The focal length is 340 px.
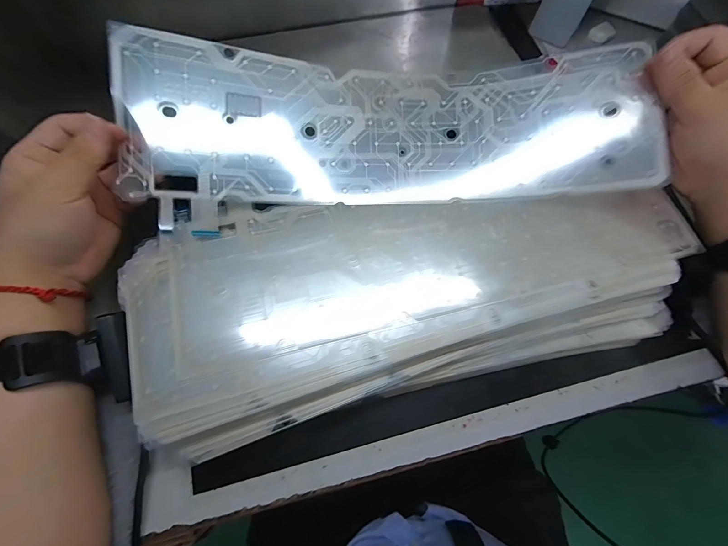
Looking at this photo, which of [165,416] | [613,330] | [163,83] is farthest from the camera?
[613,330]

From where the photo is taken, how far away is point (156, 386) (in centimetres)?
24.2

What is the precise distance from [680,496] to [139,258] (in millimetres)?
1590

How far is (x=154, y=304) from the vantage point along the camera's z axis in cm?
26.1

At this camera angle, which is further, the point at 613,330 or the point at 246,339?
the point at 613,330

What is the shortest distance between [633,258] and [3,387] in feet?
1.515

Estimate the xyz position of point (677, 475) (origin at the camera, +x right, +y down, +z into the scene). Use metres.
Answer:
(1.003, 0.649, 1.043)

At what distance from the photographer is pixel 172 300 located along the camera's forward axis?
0.856 ft

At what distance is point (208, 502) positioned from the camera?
265mm

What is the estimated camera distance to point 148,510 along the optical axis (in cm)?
25.9

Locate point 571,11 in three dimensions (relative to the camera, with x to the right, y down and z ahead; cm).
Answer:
(25.5, -32.2, 41.3)

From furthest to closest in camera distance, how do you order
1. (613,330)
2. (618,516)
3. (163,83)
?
(618,516), (613,330), (163,83)

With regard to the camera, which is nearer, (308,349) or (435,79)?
(308,349)

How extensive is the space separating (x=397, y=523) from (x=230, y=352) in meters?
0.303

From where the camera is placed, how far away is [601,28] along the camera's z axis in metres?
0.437

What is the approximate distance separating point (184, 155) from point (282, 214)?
85 mm

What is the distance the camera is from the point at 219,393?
0.241m

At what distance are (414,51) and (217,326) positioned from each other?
1.305 ft

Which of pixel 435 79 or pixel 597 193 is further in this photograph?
pixel 435 79

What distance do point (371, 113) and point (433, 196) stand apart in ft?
0.305

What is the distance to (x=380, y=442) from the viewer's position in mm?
280

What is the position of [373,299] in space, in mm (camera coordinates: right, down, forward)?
(8, 21, 263)

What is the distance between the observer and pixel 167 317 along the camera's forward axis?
257mm
